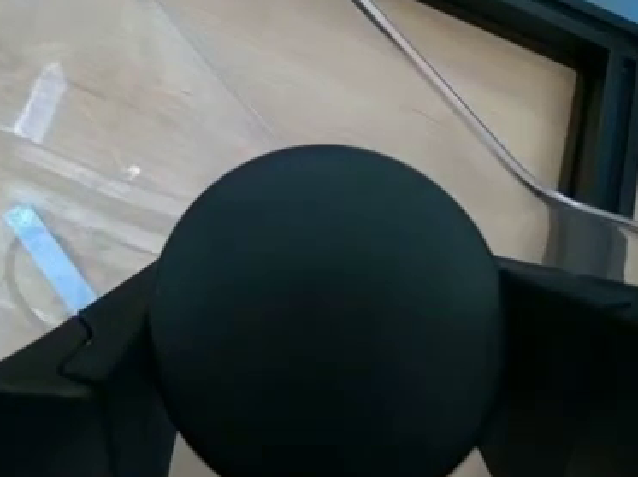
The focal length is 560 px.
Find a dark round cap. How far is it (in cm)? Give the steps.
Pixel: (327, 303)
Opposite edges: (151, 312), (501, 317)
Apparent size = √((501 - 151)² + (317 - 312)²) = 350 px
Physical size ≈ 4.6 cm
Depth = focal length × physical size / apparent size = 560 × 4.6 / 350 = 7.4 cm
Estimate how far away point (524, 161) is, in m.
0.234
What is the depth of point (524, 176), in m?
0.230
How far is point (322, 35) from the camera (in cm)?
23.4
